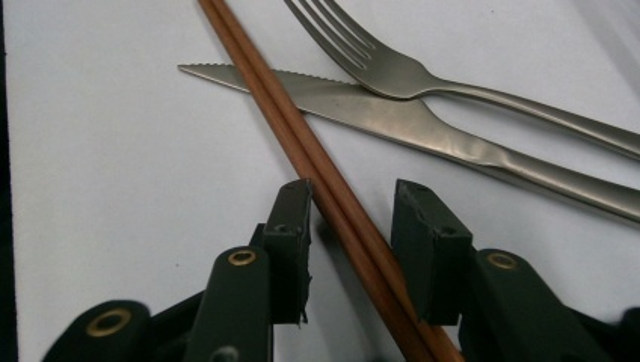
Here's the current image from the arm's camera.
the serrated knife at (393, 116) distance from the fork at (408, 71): 2 cm
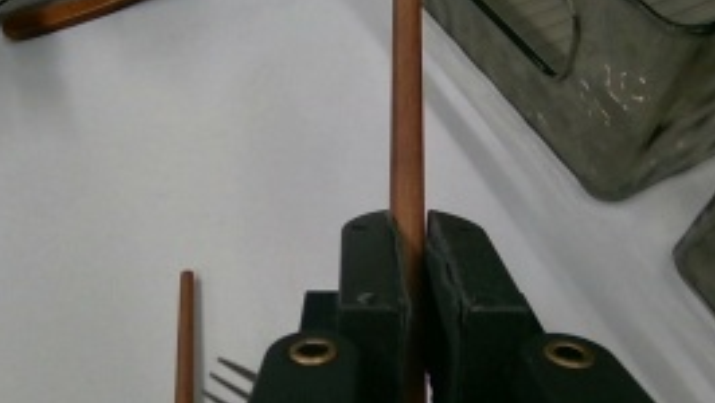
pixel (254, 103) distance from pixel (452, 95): 9 cm
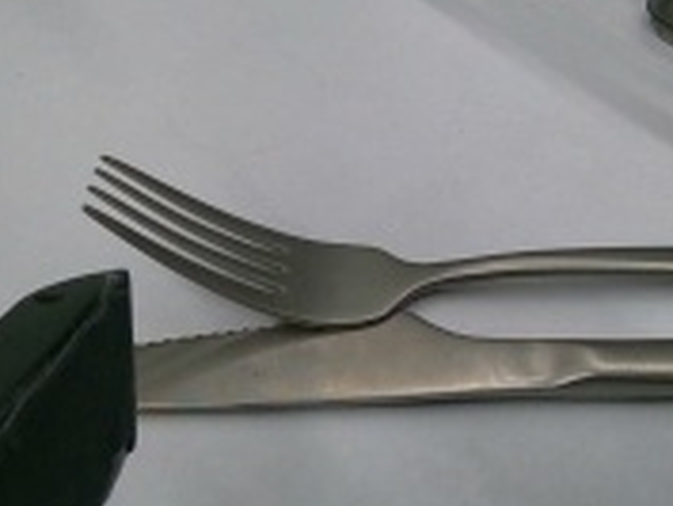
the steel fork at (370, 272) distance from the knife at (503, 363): 3 cm
